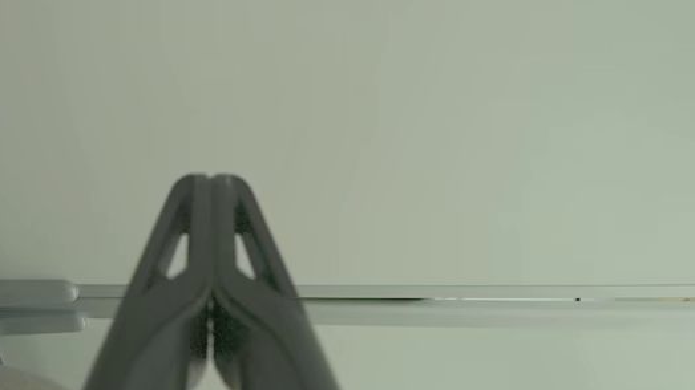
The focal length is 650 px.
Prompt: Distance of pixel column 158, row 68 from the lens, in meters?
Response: I'd estimate 0.670 meters.

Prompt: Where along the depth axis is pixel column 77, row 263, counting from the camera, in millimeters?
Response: 851 millimeters.

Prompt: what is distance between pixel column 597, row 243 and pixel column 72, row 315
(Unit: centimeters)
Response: My estimate is 71.1 centimeters.

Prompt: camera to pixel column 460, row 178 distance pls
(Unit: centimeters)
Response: 81.1 centimeters or so.

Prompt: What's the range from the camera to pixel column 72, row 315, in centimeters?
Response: I'd estimate 90.7 centimeters.

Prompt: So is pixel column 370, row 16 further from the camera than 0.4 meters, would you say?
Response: yes

